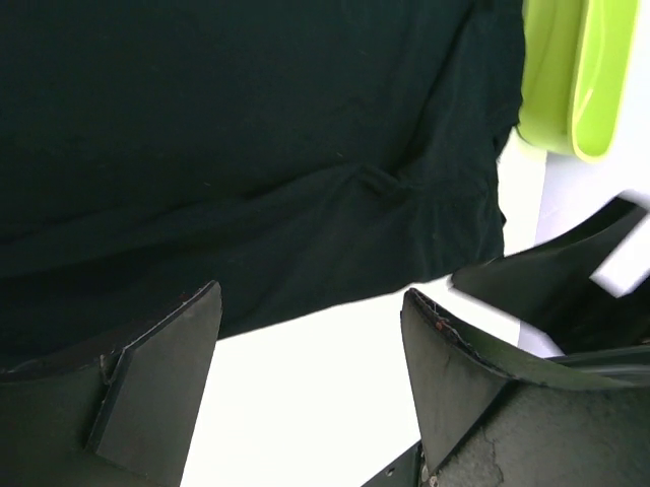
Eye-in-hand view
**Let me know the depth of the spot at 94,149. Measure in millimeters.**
189 millimeters.

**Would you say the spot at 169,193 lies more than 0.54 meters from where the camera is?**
No.

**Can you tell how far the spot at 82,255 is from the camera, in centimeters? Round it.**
19 centimeters.

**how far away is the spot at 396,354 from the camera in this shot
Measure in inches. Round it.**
17 inches.

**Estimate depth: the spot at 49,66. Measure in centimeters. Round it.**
17 centimeters.

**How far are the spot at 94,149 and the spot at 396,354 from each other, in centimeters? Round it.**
34 centimeters.

